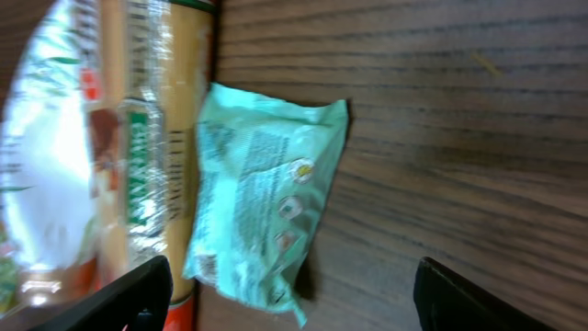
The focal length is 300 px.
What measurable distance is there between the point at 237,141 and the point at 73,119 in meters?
0.117

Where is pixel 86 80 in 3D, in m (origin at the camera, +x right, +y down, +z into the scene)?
(-0.115, -0.047, 0.165)

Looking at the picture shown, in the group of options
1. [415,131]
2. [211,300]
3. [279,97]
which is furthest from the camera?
[211,300]

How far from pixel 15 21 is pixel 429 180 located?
334 mm

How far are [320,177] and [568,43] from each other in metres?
0.107

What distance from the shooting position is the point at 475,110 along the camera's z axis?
4.87 inches

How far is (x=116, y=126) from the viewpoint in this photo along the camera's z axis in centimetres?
16.3

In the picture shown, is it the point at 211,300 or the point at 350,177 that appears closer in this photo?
the point at 350,177

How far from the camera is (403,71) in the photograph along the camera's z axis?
0.132 m

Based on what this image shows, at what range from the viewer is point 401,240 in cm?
14.8

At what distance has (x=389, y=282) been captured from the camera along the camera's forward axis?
0.511 feet

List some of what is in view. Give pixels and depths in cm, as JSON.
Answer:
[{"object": "teal pouch", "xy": [262, 199], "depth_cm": 14.2}, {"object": "spaghetti pack", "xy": [151, 146], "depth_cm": 16.1}]

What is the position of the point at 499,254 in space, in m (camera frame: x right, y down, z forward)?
(0.093, 0.040, 0.131)

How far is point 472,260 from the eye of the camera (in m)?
0.137

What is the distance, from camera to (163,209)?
17.3cm

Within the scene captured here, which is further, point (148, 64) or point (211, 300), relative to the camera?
point (211, 300)

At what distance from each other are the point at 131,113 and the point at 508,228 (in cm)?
19.0

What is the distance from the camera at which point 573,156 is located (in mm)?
114
